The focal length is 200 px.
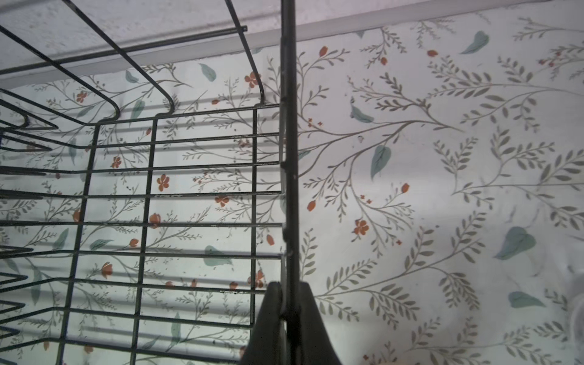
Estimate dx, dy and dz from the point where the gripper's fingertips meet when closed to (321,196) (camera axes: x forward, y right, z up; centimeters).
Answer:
(9.9, 3.1, 3.3)

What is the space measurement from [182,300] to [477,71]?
0.347m

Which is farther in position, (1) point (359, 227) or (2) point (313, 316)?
(1) point (359, 227)

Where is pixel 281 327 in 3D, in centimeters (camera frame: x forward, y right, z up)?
(7.1, -0.3, -4.9)

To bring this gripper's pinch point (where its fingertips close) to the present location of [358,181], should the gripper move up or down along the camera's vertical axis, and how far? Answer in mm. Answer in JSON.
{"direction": "up", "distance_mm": 47}

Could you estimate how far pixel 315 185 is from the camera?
19.6cm

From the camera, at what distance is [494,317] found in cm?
15.7

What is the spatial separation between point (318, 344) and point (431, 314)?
0.526ft

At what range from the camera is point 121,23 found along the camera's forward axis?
0.815 feet

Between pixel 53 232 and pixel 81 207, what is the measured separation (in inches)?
1.76

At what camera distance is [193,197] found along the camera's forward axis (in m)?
0.217

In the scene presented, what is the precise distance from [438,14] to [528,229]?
19.9cm

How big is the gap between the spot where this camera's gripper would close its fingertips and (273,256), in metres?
0.102

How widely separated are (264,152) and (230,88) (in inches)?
3.28

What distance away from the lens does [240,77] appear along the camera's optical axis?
22.9 centimetres

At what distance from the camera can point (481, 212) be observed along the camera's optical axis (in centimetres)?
16.9

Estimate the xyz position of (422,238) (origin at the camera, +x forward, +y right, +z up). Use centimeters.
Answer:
(17.4, 11.3, -4.8)

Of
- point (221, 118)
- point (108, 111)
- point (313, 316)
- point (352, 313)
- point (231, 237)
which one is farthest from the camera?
point (108, 111)

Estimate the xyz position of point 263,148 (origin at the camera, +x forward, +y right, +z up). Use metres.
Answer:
(0.211, -0.027, 0.028)

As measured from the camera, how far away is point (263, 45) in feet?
0.757

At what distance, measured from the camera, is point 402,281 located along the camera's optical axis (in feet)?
0.563

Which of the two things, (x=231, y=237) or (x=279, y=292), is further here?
(x=231, y=237)

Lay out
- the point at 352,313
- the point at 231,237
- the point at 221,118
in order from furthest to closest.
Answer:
1. the point at 221,118
2. the point at 231,237
3. the point at 352,313

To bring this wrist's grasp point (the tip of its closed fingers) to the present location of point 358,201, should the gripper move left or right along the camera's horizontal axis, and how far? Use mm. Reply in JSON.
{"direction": "right", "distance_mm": 64}

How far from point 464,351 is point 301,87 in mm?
254

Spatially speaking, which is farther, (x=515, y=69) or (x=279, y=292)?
(x=515, y=69)

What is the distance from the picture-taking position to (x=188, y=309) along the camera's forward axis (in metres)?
0.201
